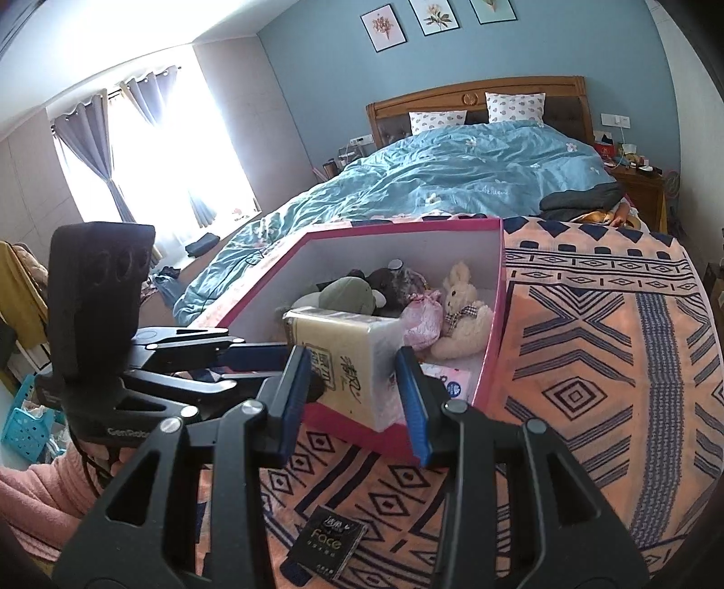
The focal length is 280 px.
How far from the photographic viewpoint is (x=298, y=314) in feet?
0.473

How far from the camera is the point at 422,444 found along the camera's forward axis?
2.69 inches

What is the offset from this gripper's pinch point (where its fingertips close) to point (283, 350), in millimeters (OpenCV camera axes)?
(-44, 5, 40)

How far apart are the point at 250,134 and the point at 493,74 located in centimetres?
215.2

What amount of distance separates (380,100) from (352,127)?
0.405m

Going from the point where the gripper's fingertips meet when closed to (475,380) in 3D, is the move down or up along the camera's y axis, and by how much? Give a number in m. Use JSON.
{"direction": "down", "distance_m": 0.051}

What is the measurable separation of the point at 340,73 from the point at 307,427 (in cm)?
260.3

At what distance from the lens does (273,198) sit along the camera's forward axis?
8.413 feet

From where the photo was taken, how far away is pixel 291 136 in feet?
8.464

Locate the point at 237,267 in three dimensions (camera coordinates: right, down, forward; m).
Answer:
(-0.439, -0.063, 1.016)

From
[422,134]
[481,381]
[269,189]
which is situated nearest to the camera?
[481,381]

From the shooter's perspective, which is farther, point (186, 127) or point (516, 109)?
point (186, 127)

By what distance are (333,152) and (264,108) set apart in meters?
0.855

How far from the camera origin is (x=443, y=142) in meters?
1.343

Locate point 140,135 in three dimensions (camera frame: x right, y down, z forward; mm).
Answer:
(-1802, -1268, 1606)

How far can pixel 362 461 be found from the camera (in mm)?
223

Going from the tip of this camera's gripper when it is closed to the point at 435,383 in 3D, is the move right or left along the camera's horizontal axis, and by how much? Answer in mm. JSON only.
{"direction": "right", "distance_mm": 28}

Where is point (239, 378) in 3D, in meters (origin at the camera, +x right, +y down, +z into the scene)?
(-0.054, 0.046, 0.122)

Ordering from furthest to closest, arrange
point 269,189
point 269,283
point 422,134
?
point 269,189 → point 422,134 → point 269,283

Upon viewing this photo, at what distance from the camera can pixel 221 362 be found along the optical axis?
0.161 m

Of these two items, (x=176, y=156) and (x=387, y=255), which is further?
(x=176, y=156)

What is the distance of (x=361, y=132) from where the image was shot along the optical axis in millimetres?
2248

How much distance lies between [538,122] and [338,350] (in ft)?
5.868

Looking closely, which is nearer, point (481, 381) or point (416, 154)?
point (481, 381)

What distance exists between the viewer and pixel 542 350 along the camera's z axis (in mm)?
236

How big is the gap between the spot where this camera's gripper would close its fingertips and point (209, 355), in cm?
10.3

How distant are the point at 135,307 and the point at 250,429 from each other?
13.1 cm
